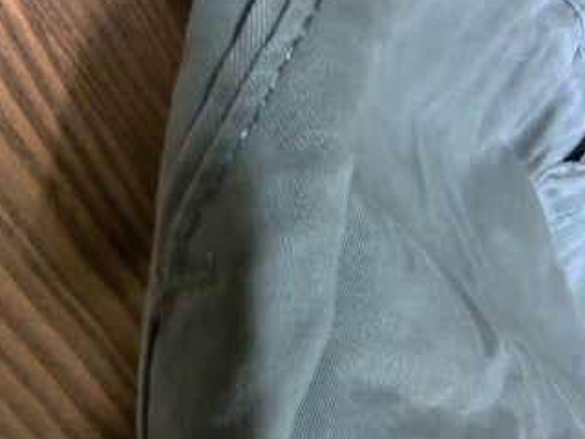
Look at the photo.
Which is farther out, the spot at (132, 19) or the spot at (531, 0)? spot at (531, 0)
How far apart are the spot at (15, 247) and the spot at (531, 0) in real space, point to point in centimetres? Digits only. 18.2
Checking: how far is the spot at (15, 247) from my camera right now in centimetres? Digits only. 13.5
Find the depth of the spot at (68, 128). [centimetres] Digits only. 13.1
Who's farther from the camera here, the spot at (525, 21) or the spot at (2, 46)? spot at (525, 21)
If you stretched a string from the spot at (525, 21) straight to the spot at (421, 33), how long would it be in centimetres? Digits only. 5.1
Find the distance between the spot at (421, 33) and the camera. [centimetres] Digits only. 18.8
How far apart are the spot at (2, 46) and the spot at (132, 19) in real space, point to point in centimetres? Digits only. 3.0
